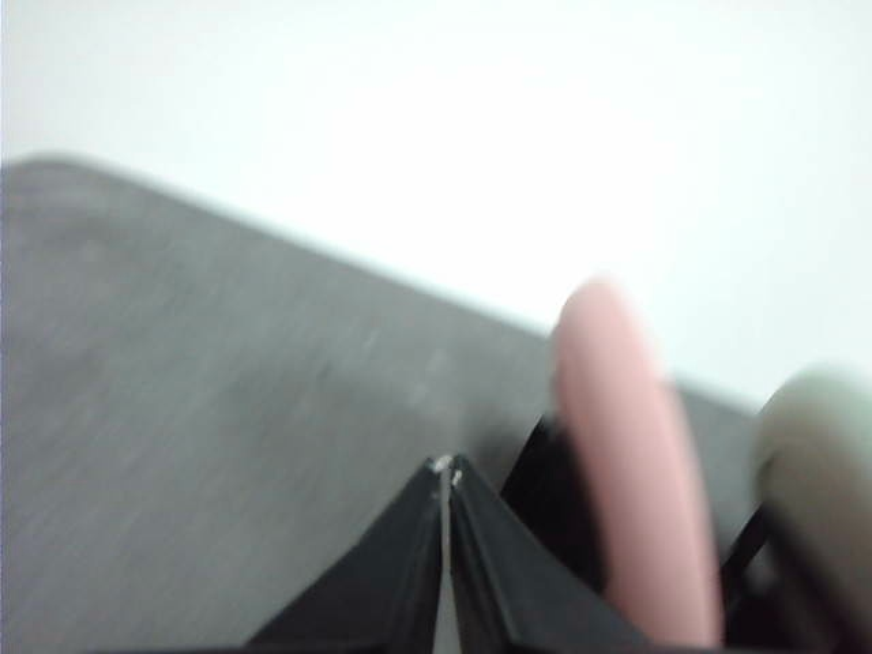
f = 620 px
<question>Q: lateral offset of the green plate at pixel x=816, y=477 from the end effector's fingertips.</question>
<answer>Right: 18.5 cm.</answer>
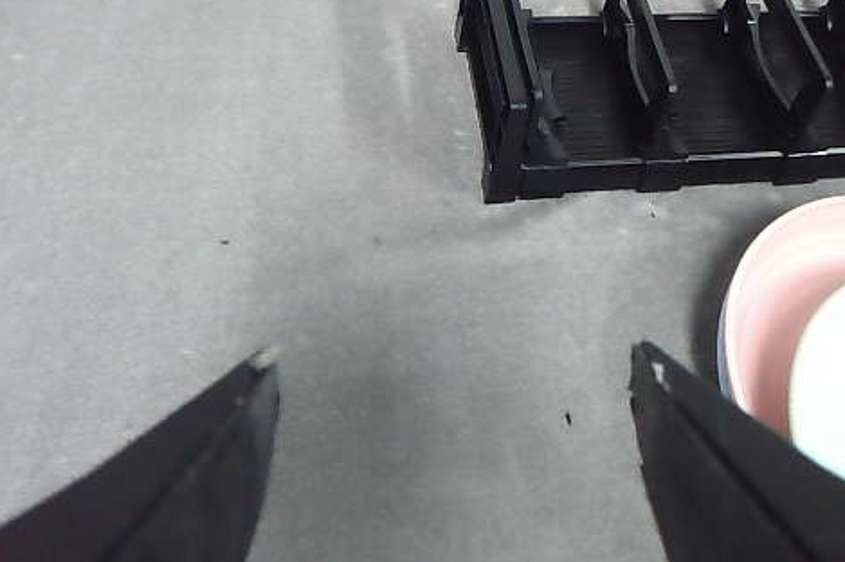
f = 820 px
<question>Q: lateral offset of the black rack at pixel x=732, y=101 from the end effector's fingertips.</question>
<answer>Right: 15.5 cm.</answer>
